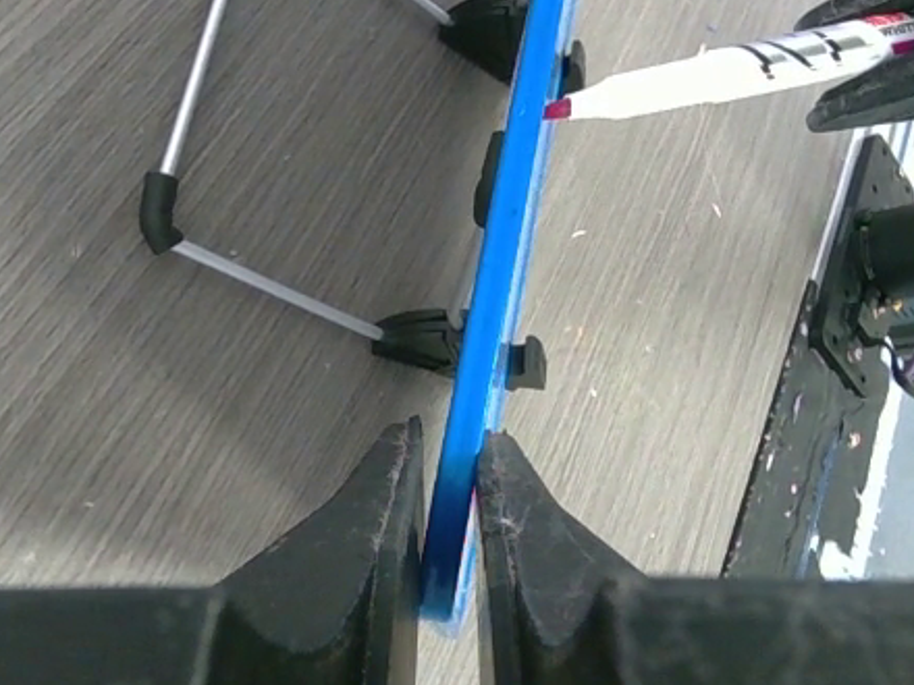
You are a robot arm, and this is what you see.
What is the depth value of the blue strip at 493,322 in cm? Reply in plain English.
Estimated at 13.7 cm.
Which direction and how far sideways to align the fingertips with the marker at 829,52 in cm? Reply in plain English.
Just about 7.3 cm right.
Need the left-right offset of the blue strip at 493,322 wrt the fingertips. I need it in cm. Reply in plain English.
That's 0.8 cm right.
